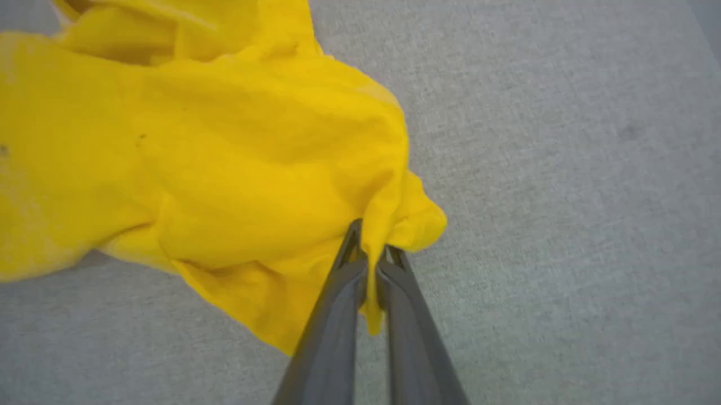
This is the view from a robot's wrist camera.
- From where this photo was taken, how far away is the crumpled yellow garment at (x=225, y=157)? Answer in a sentence.
- The camera is separated from the crumpled yellow garment at (x=225, y=157) by 12.0 cm.
- What's the distance to pixel (x=521, y=266) from the camera position? Answer in a sentence.
- Seen from the camera, pixel (x=521, y=266) lies at a depth of 12.2 cm.
- What's the range from the camera to pixel (x=164, y=356)? Answer in a sentence.
- From where the picture was taken, pixel (x=164, y=356) is about 12.9 cm away.
- How far is pixel (x=329, y=162) from me, looking through this camera? Answer in a sentence.
- The z-distance from the camera to pixel (x=329, y=162) is 12.0 cm.
